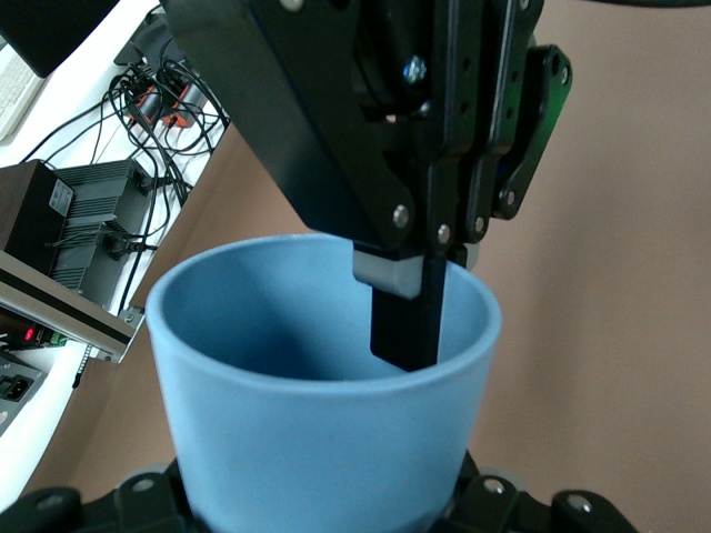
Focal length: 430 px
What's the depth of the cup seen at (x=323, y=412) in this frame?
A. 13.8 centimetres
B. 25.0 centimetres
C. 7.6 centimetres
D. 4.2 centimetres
C.
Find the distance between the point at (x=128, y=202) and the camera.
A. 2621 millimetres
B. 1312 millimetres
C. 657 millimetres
C.
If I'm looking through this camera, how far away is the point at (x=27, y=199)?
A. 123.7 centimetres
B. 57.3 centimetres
B.
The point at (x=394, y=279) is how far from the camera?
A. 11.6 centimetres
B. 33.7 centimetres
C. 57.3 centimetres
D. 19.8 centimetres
A.
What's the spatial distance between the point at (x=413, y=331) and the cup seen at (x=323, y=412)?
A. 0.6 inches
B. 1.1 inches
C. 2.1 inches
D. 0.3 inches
C.
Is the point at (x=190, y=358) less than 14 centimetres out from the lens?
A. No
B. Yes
B.
